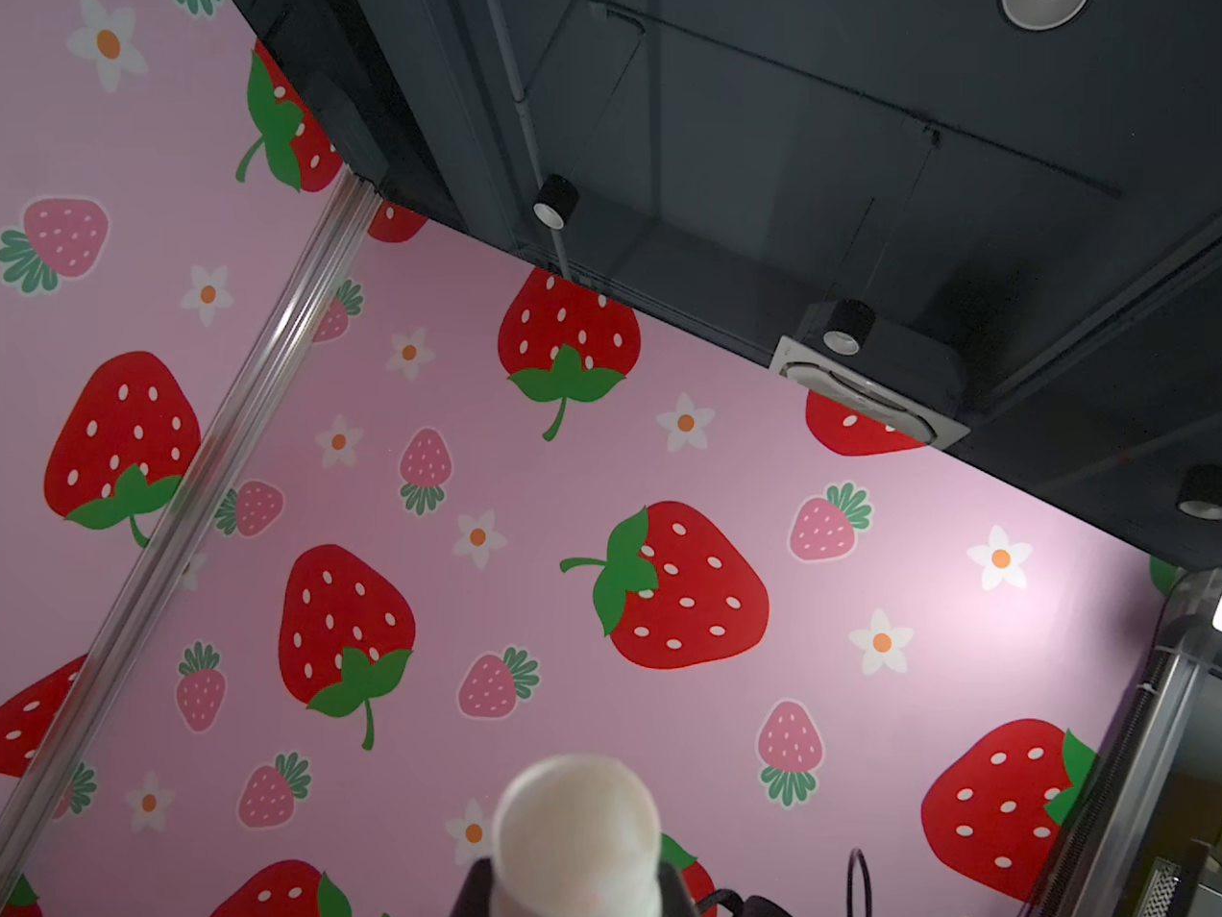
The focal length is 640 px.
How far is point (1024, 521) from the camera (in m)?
0.65
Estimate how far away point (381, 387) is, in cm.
76.2
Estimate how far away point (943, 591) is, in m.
0.65
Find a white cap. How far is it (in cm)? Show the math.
Pixel: (578, 818)
Endpoints: (495, 879), (655, 879)
Apparent size = 655 - 495 = 160 px
Real size ~ 1.7 cm
Distance from the camera = focal length * real size / apparent size = 640 * 1.7 / 160 = 6.8 cm
